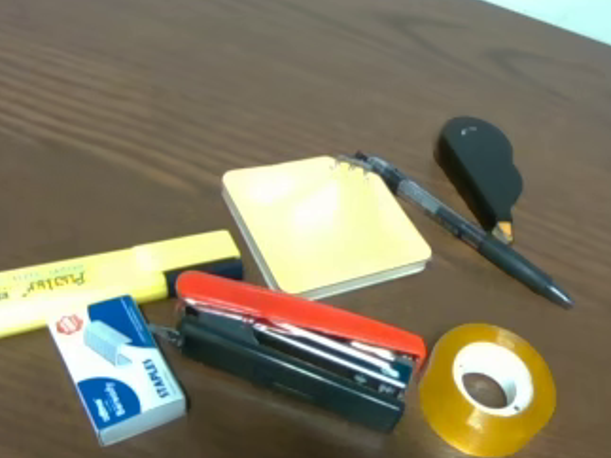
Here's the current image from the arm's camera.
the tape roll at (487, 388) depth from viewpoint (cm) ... 27.1
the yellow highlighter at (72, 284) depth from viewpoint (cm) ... 23.6
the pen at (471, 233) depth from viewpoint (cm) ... 33.0
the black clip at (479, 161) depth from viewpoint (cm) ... 35.6
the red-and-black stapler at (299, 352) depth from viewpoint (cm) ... 24.1
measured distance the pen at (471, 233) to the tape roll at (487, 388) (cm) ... 9.5
